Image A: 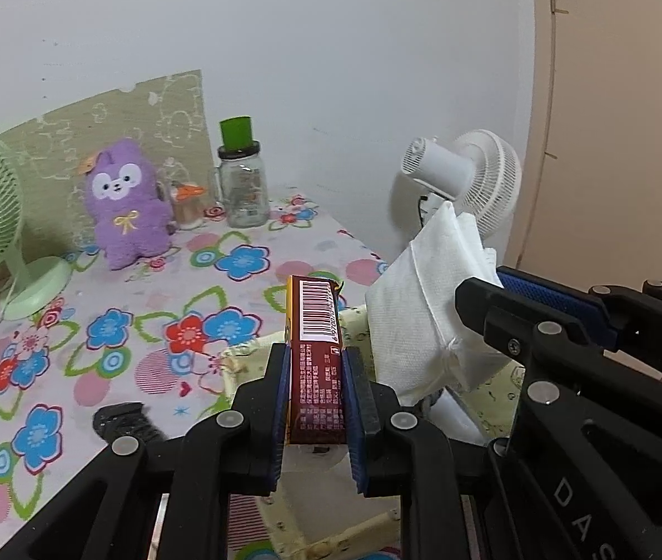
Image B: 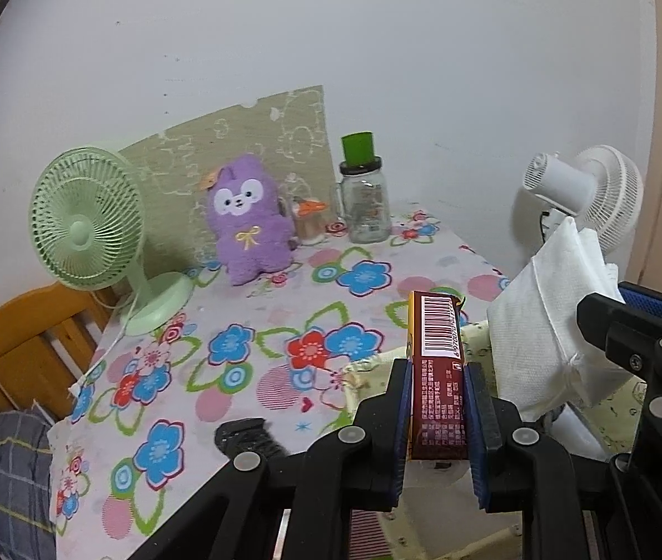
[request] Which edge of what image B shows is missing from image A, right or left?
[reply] left
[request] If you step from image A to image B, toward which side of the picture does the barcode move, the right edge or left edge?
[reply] right edge
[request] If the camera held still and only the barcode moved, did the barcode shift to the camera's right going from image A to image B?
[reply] yes
